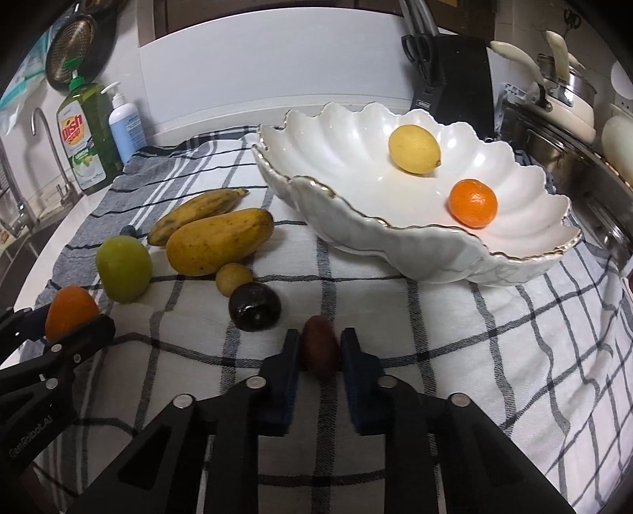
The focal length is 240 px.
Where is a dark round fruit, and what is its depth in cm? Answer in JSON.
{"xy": [255, 307], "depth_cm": 12.3}
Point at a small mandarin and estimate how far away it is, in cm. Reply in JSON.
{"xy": [473, 203], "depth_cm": 16.7}
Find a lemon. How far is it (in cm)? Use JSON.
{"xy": [414, 149], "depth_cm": 22.4}
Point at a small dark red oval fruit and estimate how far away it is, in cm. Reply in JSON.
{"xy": [319, 346], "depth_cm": 11.2}
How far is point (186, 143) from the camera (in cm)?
35.3
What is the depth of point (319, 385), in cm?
11.5
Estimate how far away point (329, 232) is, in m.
0.129
